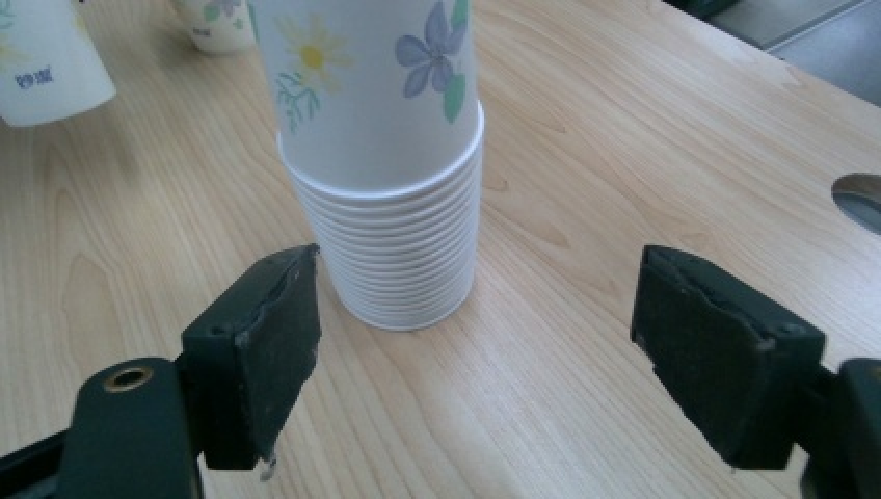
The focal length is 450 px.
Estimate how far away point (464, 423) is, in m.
0.191
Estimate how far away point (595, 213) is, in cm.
25.5
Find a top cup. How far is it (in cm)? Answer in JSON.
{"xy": [370, 67], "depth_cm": 11.0}
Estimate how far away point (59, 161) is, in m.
0.291
